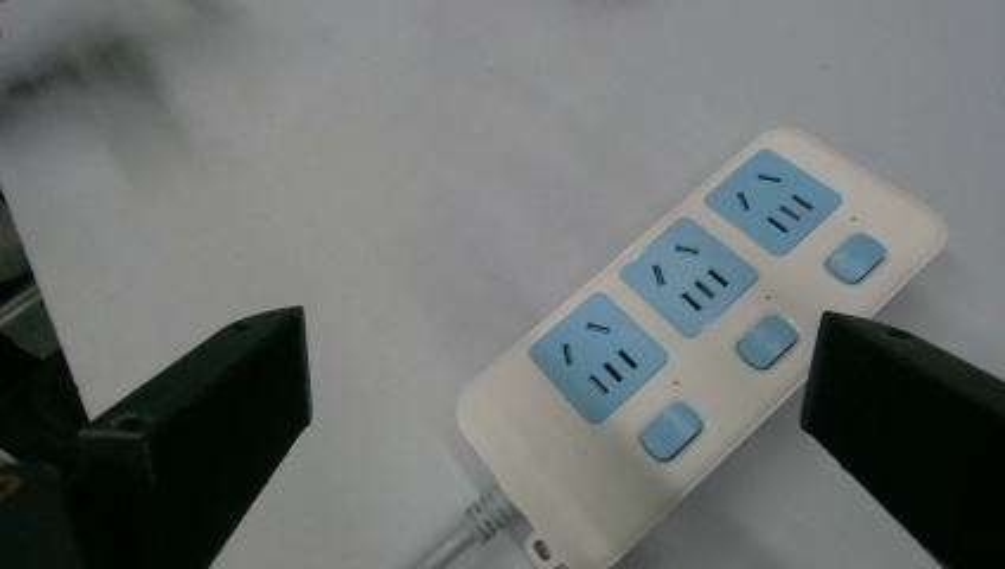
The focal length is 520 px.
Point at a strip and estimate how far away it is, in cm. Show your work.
Location: (698, 344)
Edge pixels: (580, 290), (732, 449)
Span in the image = sqrt((732 - 580)**2 + (449 - 290)**2) = 220 px
True span ~ 6.8 cm
Distance from the camera = focal length * true span / span in the image = 520 * 6.8 / 220 = 16.1 cm
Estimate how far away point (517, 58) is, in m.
0.275
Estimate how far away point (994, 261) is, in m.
0.185
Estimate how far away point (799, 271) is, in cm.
16.8
